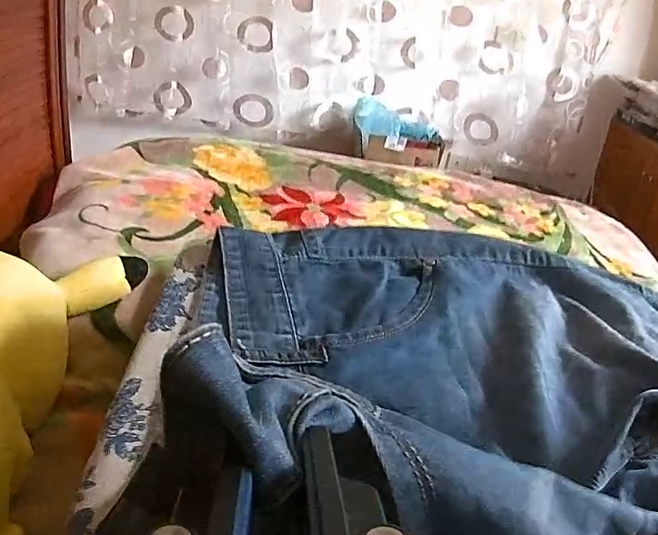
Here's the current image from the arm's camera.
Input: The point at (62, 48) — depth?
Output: 0.920 m
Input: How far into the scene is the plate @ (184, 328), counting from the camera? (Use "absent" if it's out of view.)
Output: absent
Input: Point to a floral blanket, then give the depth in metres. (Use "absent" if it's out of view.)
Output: (333, 194), 1.127 m
